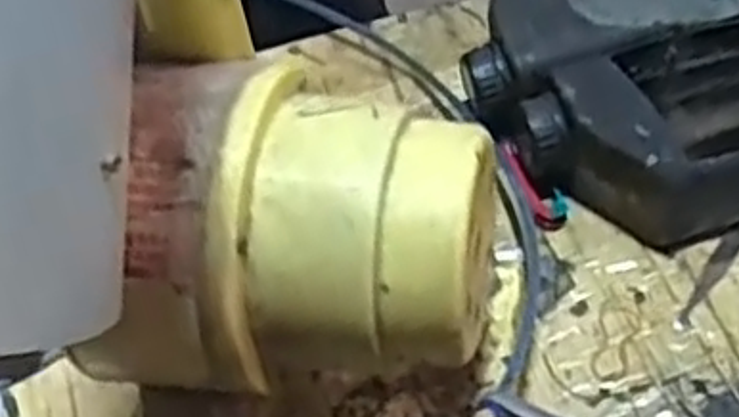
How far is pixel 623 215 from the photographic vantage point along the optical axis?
0.619m

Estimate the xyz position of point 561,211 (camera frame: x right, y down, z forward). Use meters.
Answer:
(0.110, 0.002, 0.641)

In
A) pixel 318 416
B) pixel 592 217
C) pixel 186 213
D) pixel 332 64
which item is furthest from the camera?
pixel 332 64

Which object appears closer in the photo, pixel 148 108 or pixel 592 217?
pixel 148 108

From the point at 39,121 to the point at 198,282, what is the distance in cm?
13.5

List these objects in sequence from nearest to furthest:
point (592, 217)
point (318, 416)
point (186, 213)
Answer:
point (186, 213)
point (318, 416)
point (592, 217)

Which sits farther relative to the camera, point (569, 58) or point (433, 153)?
point (569, 58)

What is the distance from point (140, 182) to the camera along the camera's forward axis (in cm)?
38.6

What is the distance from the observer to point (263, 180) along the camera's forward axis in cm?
39.2

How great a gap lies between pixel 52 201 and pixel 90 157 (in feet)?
0.043

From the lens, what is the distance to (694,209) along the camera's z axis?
584 millimetres

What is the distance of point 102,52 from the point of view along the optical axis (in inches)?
10.52

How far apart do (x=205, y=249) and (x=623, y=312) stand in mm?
283

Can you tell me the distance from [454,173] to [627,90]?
0.870ft

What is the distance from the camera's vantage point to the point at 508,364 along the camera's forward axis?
50.9cm

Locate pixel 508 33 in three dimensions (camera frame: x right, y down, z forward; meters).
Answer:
(0.081, -0.102, 0.656)

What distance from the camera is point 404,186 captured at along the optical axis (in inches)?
15.30

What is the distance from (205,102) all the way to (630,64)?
336 mm

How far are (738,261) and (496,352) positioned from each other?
0.176 m

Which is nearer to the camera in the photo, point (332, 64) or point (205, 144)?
point (205, 144)

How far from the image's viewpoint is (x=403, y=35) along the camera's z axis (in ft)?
2.494

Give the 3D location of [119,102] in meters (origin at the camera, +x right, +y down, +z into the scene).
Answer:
(-0.058, -0.025, 0.275)

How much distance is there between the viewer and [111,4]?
0.877ft
